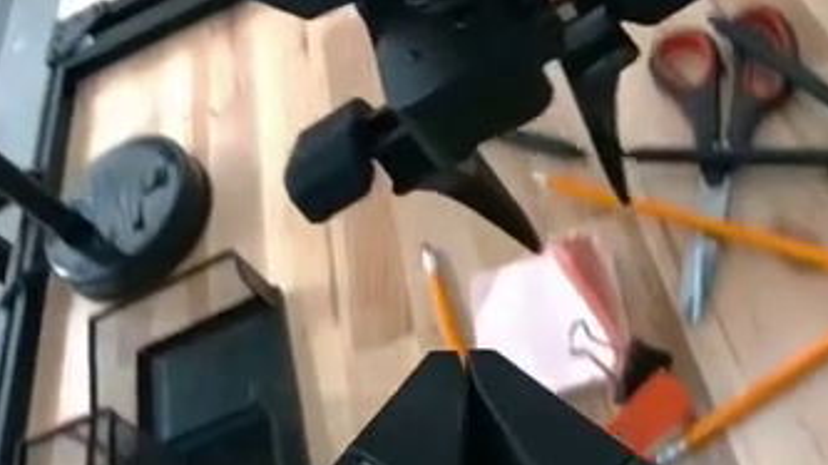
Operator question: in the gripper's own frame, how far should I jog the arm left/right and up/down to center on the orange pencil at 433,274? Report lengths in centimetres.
0.6 to the right, 11.4 down
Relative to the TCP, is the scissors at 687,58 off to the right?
yes
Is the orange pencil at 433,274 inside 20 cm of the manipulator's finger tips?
no
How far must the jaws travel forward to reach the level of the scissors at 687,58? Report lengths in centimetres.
38.6
